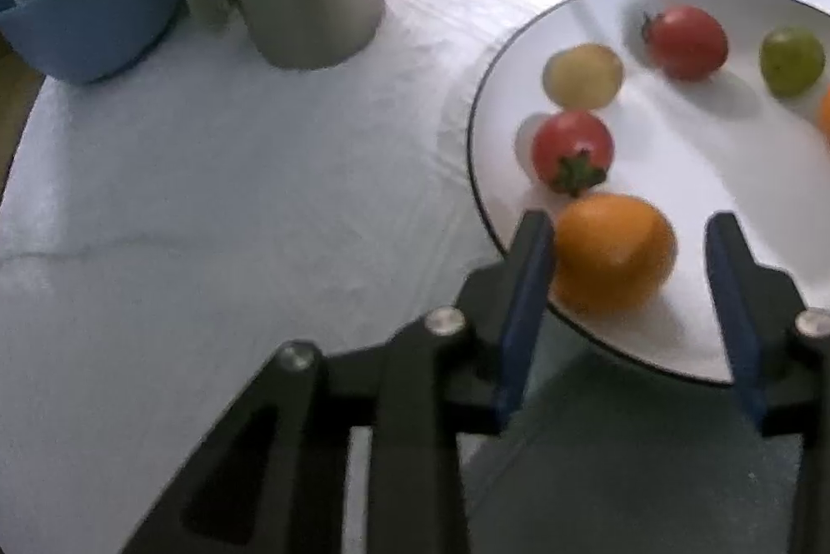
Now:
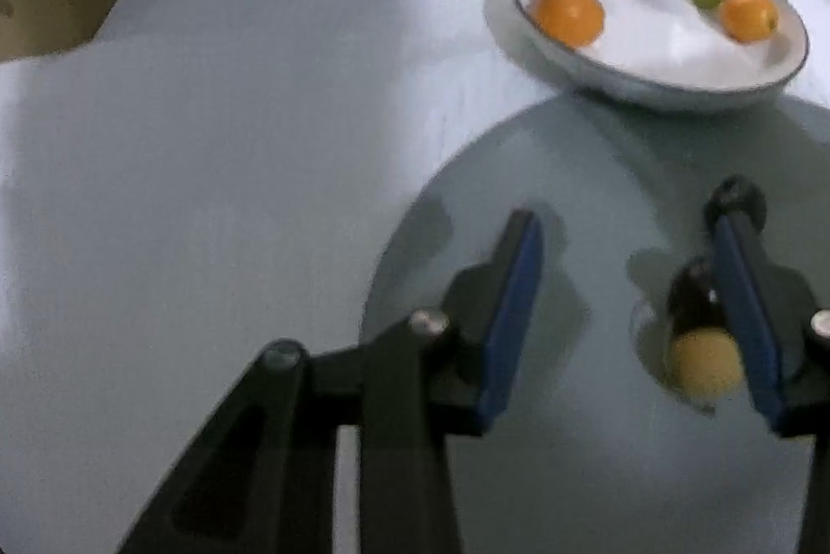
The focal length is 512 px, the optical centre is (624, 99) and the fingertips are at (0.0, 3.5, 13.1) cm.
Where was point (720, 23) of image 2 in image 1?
[818, 128]
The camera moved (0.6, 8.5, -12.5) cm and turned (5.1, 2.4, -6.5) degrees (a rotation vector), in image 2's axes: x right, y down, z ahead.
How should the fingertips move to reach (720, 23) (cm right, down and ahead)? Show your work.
Same point in image 1: (818, 128)
Lens distortion: small
Corrected for the turn = (818, 128) rotated by (-5.1, -2.4, 6.5) degrees = (789, 194)
Parallax in y = 194 - 23 = 171 px
Pixels from centre = 194 - 99 = 95 px
Depth = (focal length · move down - pixels from centre · move ahead) / parallax = (512 · 8.5 - 95 · (-12.5)) / 171 = (4352 - (-1187.5)) / 171 = 5539.5 / 171 = 32.4 cm
Right of the camera ≈ 6.2 cm
Down from the camera ≈ -4.9 cm
From the fingertips = (right, down, depth) - fingertips = (6.2, -4.9, 32.4) - (0.0, 3.5, 13.1) = (6.2, -8.4, 19.3) cm
Between the fingers? no
